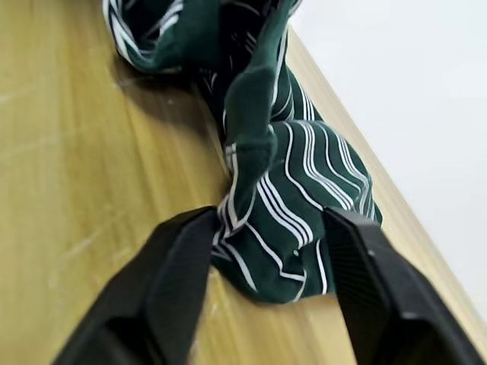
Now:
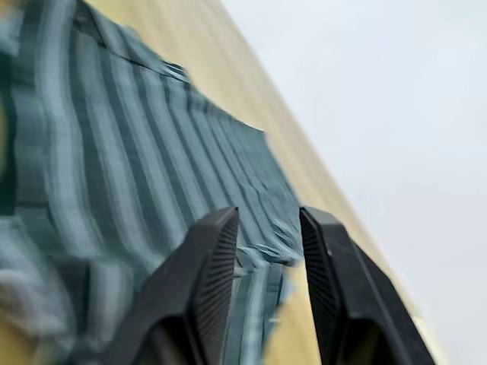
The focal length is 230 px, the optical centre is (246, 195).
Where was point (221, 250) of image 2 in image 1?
on the gripper
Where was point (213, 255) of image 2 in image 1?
on the gripper
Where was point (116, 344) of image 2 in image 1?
on the gripper
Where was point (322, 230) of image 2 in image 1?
on the gripper
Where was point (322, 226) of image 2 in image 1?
on the gripper
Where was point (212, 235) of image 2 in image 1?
on the gripper
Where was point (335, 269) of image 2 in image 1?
on the gripper
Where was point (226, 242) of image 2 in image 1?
on the gripper
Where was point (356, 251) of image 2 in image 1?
on the gripper
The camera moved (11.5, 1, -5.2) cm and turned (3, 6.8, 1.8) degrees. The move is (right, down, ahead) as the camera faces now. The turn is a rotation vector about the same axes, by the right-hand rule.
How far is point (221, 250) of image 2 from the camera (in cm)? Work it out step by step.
In image 1: it moves with the camera, so can't triangulate
Depth ~ 7.4 cm
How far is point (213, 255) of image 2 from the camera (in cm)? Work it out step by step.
In image 1: it moves with the camera, so can't triangulate
Depth ~ 6.6 cm
